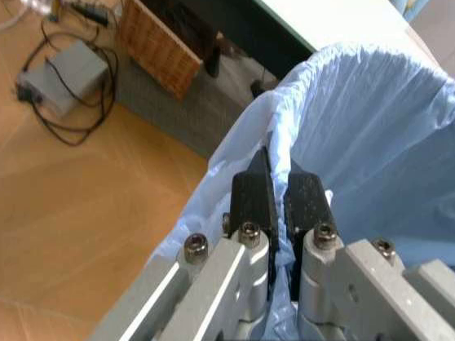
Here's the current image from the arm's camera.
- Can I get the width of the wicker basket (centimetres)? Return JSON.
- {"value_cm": 17.6}
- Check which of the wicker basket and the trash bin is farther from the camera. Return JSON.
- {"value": "wicker basket"}
